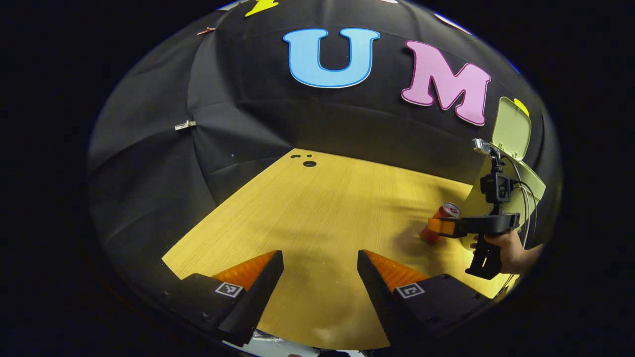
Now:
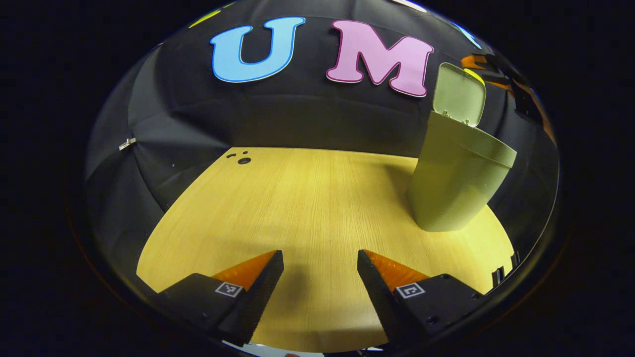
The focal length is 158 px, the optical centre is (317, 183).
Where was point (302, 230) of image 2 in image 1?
[367, 238]
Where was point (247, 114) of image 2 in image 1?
[320, 119]
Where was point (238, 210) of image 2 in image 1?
[305, 210]
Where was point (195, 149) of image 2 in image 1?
[258, 144]
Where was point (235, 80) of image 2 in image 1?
[314, 84]
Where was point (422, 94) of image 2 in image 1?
[481, 123]
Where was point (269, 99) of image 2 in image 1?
[344, 108]
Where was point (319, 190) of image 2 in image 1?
[382, 203]
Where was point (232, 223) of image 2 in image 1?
[299, 222]
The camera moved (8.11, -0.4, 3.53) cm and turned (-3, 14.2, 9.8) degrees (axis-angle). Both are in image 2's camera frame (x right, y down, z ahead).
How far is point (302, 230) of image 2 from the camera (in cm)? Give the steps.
In image 1: (367, 238)
Lens distortion: too large to triangulate
Depth ≈ 32.4 cm
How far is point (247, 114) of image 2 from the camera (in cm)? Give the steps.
In image 1: (320, 119)
Lens distortion: too large to triangulate
Depth ≈ 49.4 cm
